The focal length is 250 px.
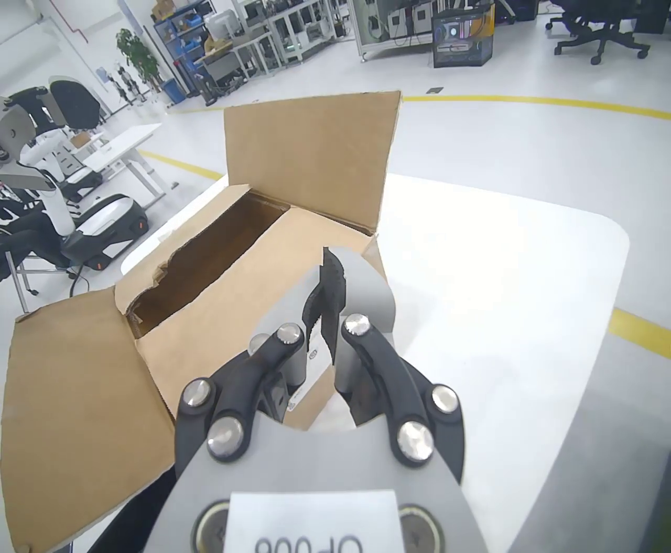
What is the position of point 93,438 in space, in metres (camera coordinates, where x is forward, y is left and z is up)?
(0.178, 0.175, -0.130)

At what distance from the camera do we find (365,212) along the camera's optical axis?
254 mm

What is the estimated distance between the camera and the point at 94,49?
428.2cm

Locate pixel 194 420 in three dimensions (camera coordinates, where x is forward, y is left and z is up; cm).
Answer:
(6.4, 3.4, -4.0)

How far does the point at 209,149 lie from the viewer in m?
2.827

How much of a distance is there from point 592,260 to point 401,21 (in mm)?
3663

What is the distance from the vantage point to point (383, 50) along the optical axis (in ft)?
10.419

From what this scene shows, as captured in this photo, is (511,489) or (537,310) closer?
(511,489)

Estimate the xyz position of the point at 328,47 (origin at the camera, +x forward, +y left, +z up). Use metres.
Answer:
(4.219, -0.081, 3.856)

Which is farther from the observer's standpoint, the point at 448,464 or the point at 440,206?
the point at 440,206

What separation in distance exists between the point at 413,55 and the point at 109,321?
374.9 centimetres

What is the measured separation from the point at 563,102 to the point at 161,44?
6.233 m

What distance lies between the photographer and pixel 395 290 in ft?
1.252

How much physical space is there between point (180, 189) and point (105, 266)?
0.934 m

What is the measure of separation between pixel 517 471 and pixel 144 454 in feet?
1.066

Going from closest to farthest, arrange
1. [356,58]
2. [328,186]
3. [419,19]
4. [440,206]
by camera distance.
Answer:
[328,186] → [440,206] → [419,19] → [356,58]

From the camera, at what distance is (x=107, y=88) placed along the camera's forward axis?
15.351 feet

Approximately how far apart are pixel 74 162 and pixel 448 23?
4.992 m

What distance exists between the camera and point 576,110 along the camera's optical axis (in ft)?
4.530

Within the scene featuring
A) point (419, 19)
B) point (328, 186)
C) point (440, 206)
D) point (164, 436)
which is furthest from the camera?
point (419, 19)

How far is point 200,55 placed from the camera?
173.13 inches

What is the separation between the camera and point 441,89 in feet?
6.733

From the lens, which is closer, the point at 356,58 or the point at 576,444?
the point at 576,444
